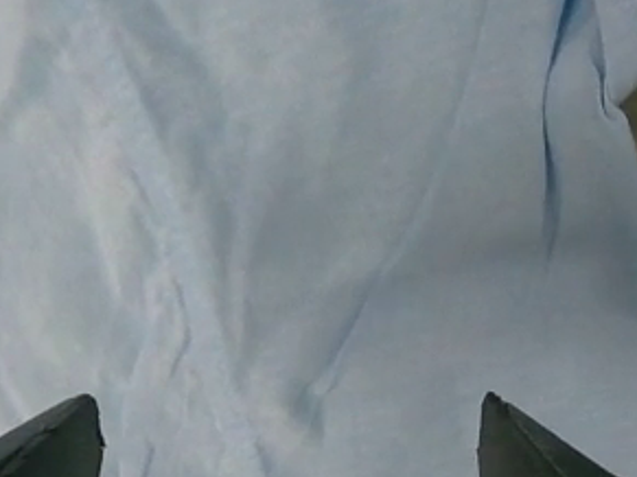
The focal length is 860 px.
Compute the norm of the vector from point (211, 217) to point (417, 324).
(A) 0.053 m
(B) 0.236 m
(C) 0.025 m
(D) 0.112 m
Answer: (A)
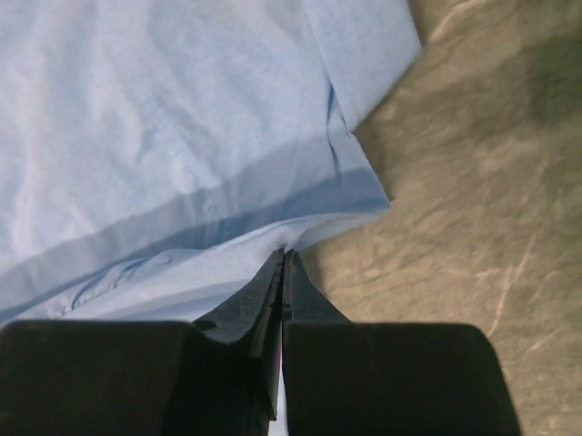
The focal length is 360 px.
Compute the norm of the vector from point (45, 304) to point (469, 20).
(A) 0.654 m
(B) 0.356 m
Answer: (B)
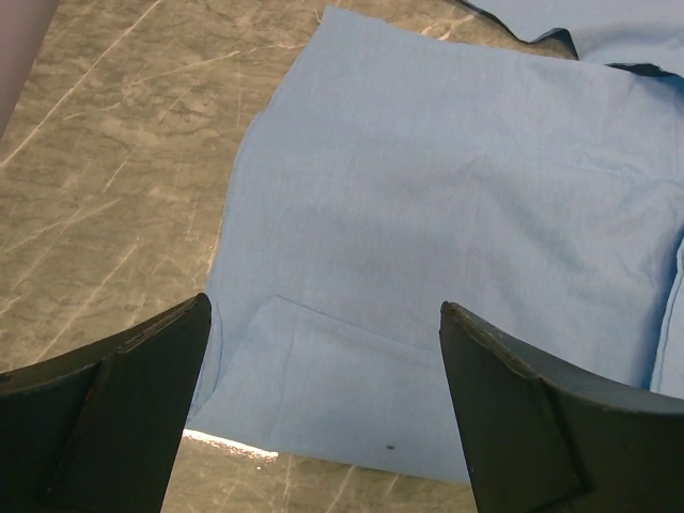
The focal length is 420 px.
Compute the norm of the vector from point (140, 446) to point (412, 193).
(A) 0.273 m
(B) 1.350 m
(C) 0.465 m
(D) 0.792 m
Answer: (A)
